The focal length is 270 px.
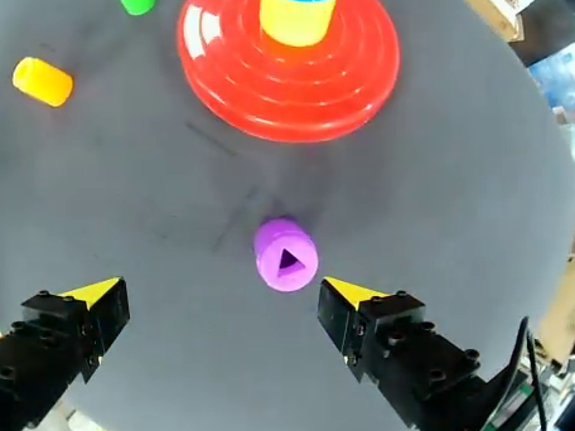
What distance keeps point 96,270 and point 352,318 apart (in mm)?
196

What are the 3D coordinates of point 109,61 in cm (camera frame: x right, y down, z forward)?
(-14.3, -12.9, 15.7)

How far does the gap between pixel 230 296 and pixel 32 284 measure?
0.677ft

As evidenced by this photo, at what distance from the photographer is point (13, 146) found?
151 mm

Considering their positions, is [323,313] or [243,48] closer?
[323,313]

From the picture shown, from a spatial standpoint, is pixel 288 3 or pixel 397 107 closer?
pixel 288 3

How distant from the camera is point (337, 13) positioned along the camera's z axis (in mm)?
151

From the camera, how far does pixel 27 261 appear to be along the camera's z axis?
0.164m

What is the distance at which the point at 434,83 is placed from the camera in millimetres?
188

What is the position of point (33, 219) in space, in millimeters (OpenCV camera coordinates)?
(-228, 11, 162)

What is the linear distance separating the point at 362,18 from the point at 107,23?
22.1cm

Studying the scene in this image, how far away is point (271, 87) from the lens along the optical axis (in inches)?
6.07

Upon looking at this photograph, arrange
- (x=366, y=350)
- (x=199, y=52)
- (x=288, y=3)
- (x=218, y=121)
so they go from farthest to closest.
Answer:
(x=218, y=121) → (x=199, y=52) → (x=288, y=3) → (x=366, y=350)

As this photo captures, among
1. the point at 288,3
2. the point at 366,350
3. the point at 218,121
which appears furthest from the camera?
the point at 218,121

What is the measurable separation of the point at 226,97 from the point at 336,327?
14.3cm

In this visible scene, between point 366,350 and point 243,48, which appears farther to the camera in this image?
point 243,48

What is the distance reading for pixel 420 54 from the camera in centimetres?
18.4

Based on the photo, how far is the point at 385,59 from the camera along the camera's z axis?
0.159 metres

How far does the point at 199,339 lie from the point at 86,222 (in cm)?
13.2

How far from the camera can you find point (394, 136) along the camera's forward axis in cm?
18.7

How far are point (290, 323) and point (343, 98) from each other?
6.40 inches

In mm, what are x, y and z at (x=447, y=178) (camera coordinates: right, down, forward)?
(137, -27, 195)

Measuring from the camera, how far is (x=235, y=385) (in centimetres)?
19.4
